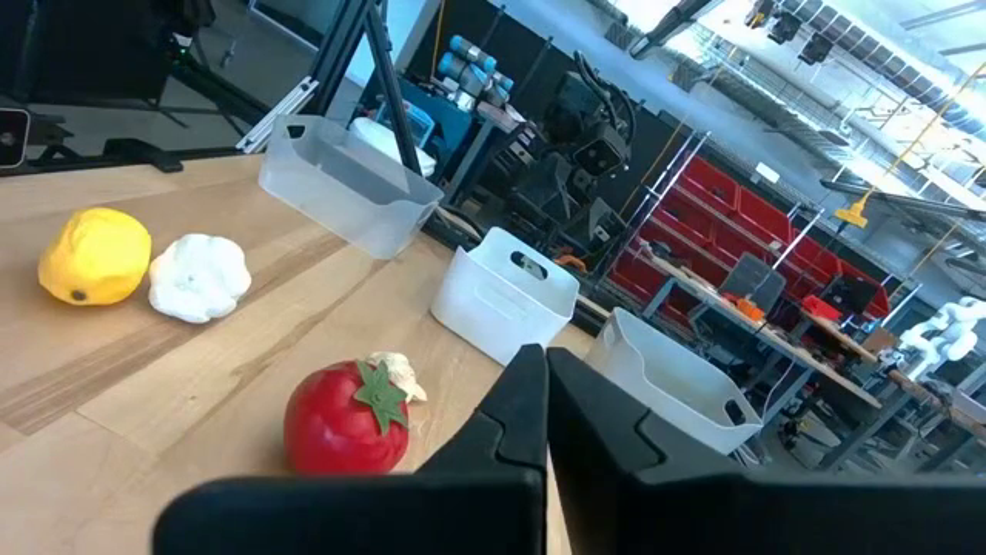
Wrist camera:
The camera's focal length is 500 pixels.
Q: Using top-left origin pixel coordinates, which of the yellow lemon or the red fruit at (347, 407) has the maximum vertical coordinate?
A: the red fruit
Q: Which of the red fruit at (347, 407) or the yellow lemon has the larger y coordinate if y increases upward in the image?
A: the yellow lemon
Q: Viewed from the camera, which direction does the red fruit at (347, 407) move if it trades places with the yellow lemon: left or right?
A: left
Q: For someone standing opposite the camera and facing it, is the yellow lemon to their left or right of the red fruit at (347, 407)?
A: right
